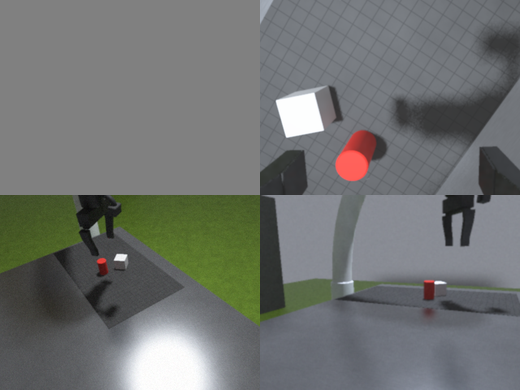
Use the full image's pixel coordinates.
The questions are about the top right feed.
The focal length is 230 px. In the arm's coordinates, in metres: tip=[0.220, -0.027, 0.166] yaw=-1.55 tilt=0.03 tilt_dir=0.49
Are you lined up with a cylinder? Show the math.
Cylinder: pixel (356, 155)
Where the gripper would land: (404, 94)
Offset right in the image ≈ -0.044 m
Offset up in the image ≈ -0.046 m
Image right, in the arm's axes = (cos(yaw), sin(yaw)) = (cos(-1.55), sin(-1.55)) = (0.021, -1.000)
Image up, in the arm's axes = (-sin(yaw), cos(yaw)) = (1.000, 0.021)
Move = offset right × image right + offset up × image up = -0.044 × (0.021, -1.000) + (-0.046) × (1.000, 0.021) = (-0.047, 0.043) m
Goal = tip + move = (0.220, -0.027) + (-0.047, 0.043) = (0.173, 0.016) m
Distance to move = √((-0.047)² + 0.043²) = 0.064 m
Lined up (within 0.02 m)? 0.064 ≥ 0.02, so no
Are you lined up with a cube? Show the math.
Cube: pixel (306, 111)
Where the gripper would land: (404, 94)
Offset right in the image ≈ -0.095 m
Offset up in the image ≈ -0.006 m
Image right, in the arm's axes = (cos(yaw), sin(yaw)) = (cos(-1.55), sin(-1.55)) = (0.021, -1.000)
Image up, in the arm's axes = (-sin(yaw), cos(yaw)) = (1.000, 0.021)
Move = offset right × image right + offset up × image up = -0.095 × (0.021, -1.000) + (-0.006) × (1.000, 0.021) = (-0.008, 0.095) m
Goal = tip + move = (0.220, -0.027) + (-0.008, 0.095) = (0.212, 0.068) m
Distance to move = √((-0.008)² + 0.095²) = 0.095 m
Lined up (within 0.02 m)? 0.095 ≥ 0.02, so no
